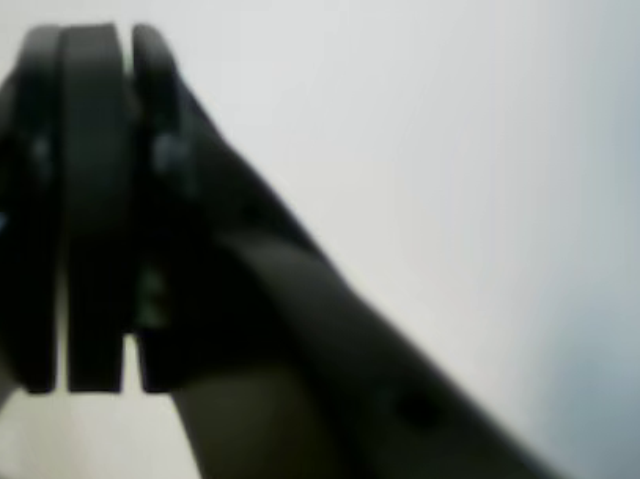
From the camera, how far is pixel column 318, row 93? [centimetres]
Close to 22.1 cm.
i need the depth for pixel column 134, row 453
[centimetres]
Roughly 21.7 cm.
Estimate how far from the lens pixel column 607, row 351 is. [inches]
Somewhere near 10.6 in.
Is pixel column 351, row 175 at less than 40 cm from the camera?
yes
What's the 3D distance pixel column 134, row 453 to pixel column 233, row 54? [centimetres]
~10.3 cm
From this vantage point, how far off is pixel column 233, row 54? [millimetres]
That's 210 mm.
